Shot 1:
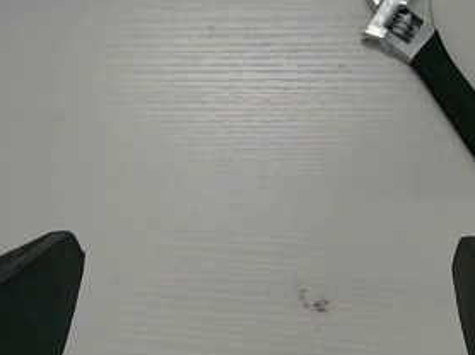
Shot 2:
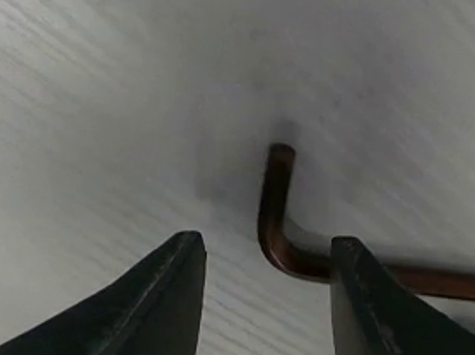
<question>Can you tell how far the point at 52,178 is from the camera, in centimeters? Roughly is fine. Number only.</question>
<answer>16</answer>
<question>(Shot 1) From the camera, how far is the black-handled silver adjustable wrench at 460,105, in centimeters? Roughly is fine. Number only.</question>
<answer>34</answer>
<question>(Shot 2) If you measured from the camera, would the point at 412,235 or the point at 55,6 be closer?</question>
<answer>point at 55,6</answer>
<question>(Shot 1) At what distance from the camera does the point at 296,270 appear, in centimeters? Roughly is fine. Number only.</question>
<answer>35</answer>
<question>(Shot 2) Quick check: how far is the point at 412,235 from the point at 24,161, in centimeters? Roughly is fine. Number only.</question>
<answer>9</answer>
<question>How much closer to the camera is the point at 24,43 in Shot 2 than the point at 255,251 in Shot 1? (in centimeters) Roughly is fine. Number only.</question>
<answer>22</answer>
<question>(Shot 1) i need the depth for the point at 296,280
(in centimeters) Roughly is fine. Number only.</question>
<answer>35</answer>
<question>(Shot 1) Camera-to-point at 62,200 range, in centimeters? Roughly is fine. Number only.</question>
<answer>37</answer>
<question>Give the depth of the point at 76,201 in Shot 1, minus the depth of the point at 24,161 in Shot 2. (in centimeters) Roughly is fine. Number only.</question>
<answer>22</answer>
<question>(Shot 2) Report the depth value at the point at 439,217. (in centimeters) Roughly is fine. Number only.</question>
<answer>16</answer>
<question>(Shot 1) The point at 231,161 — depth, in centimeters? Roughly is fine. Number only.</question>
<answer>36</answer>
